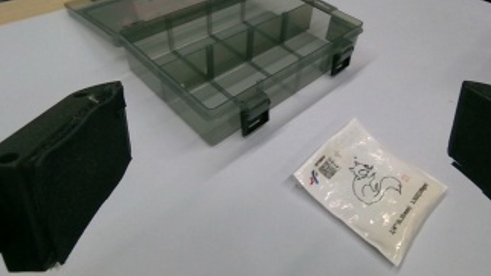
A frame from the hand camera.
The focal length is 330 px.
How wide is the small white packet, so I know how far to open the claw, in m?
0.08 m.
Give the depth of the small white packet relative to the camera. I need it in m.
0.23 m.
